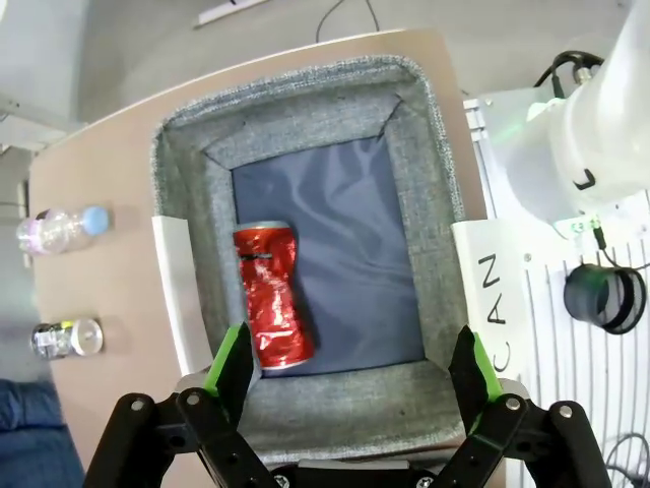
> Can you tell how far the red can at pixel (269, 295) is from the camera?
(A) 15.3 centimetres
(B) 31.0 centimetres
(B)
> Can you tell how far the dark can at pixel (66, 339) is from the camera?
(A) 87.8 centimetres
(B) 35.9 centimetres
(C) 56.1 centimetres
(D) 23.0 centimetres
(B)
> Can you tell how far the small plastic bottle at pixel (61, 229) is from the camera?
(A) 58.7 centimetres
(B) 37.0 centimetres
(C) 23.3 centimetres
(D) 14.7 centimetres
(B)
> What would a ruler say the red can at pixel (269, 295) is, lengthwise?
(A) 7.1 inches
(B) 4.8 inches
(B)
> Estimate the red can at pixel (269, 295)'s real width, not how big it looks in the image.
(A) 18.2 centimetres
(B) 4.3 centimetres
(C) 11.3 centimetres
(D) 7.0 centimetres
(B)
